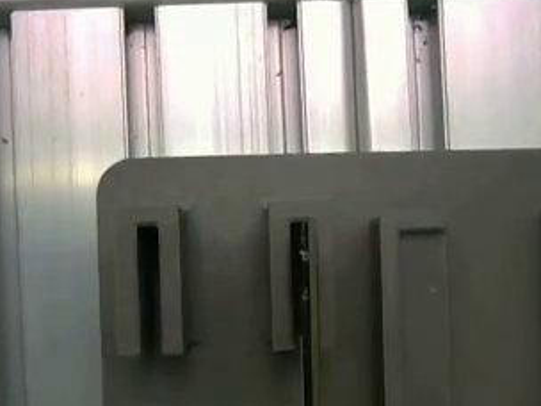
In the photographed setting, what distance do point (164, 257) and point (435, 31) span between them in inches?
3.96

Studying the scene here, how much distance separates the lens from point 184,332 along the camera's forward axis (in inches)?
6.66

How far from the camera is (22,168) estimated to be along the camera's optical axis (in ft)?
0.64

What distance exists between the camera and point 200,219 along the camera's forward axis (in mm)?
184

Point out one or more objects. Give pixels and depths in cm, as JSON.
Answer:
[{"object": "ram", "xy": [306, 353], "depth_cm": 15.9}]

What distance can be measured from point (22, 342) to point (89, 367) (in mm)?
20

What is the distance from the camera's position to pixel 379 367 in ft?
0.58

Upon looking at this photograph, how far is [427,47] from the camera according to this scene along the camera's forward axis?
7.89 inches

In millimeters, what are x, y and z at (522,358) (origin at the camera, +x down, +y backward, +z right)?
(41, -183, 67)

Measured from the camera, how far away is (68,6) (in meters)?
0.20

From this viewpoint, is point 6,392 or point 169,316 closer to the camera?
point 169,316

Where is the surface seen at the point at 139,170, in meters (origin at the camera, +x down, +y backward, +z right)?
(-0.008, -0.187, -0.034)

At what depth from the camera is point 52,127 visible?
7.65 inches

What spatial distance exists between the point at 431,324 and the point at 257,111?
74 millimetres

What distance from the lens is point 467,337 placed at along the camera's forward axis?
18.3cm

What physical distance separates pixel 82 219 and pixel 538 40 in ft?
0.45
